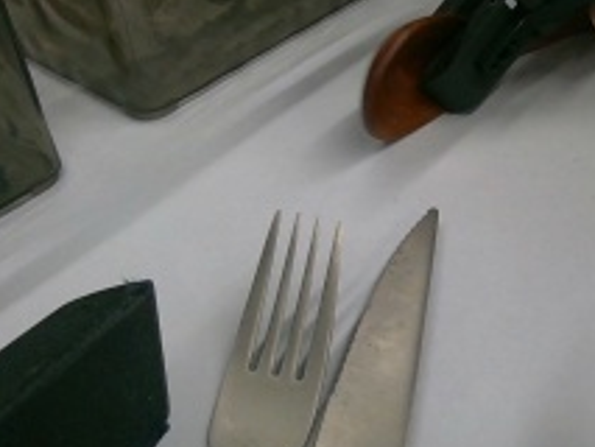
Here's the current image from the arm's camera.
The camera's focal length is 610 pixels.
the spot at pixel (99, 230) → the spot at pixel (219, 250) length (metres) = 0.036
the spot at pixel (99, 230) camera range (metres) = 0.192
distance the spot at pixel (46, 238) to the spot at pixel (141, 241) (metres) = 0.027
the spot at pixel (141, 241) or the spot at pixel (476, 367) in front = spot at pixel (476, 367)
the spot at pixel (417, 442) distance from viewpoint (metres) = 0.139
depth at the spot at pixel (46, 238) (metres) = 0.190
